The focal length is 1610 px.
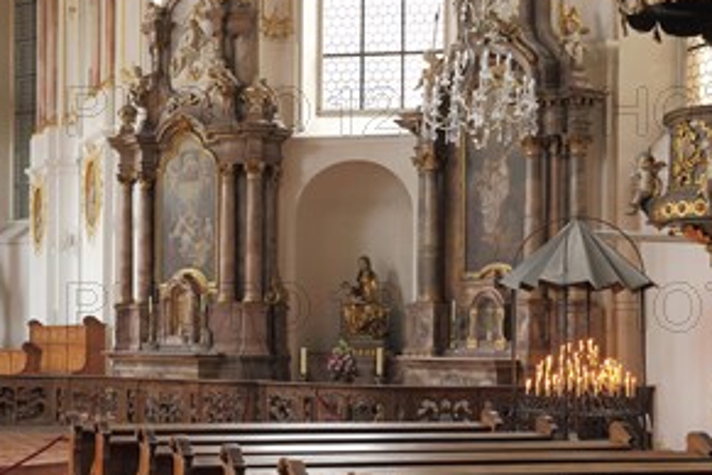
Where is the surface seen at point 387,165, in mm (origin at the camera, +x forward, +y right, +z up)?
(19299, 380, 865)

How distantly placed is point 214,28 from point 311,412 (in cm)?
558

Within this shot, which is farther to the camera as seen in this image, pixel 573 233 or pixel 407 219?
pixel 407 219

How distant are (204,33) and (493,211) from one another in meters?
4.62

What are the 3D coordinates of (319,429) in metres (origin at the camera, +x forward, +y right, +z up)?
(12.00, -0.27, -1.42)

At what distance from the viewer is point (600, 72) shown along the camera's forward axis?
1699cm

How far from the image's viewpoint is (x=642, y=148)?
664 inches

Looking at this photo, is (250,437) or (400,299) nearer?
(250,437)

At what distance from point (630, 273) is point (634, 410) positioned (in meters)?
1.31

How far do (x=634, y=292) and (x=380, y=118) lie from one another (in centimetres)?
548

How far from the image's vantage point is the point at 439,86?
17.5 metres

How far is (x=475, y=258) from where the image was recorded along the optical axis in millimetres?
17647

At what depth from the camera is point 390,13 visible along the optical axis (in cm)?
2006

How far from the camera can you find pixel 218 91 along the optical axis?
63.8ft

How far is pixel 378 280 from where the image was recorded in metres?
19.5

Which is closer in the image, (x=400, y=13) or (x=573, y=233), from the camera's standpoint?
(x=573, y=233)

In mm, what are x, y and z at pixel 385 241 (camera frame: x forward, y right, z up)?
(19786, 358, -44)

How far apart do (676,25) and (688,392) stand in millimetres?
4158

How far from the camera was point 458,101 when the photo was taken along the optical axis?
55.4ft

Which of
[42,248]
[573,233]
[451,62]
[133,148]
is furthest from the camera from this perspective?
[42,248]

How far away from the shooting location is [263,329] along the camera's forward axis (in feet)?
62.9

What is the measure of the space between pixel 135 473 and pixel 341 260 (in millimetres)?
8370

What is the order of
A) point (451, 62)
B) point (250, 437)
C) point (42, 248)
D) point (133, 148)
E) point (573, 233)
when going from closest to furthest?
point (250, 437) → point (573, 233) → point (451, 62) → point (133, 148) → point (42, 248)
